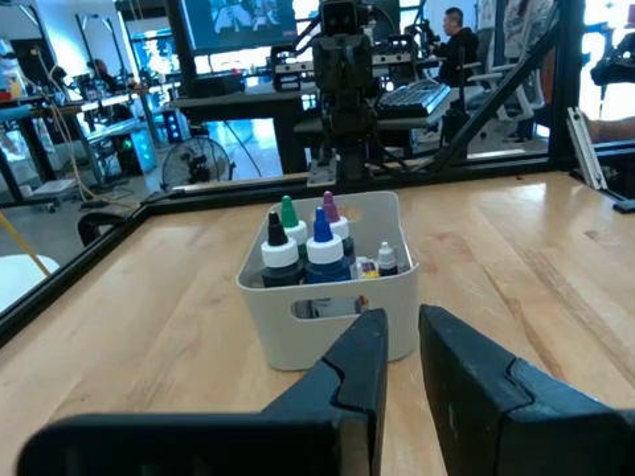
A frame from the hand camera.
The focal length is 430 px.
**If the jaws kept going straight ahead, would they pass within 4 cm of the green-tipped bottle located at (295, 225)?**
Nope

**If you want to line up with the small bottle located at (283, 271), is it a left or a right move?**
Left

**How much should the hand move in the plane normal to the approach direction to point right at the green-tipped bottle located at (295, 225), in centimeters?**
Left: 6.3 cm / down: 5.0 cm

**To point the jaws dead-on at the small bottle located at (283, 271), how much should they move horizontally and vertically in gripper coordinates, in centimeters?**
Left: 6.7 cm / down: 7.4 cm

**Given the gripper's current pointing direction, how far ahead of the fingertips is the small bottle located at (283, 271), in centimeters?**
Around 19.7 cm

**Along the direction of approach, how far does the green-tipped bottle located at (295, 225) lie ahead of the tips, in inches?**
Around 9.3 in

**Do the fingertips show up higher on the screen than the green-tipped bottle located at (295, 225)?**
Nope

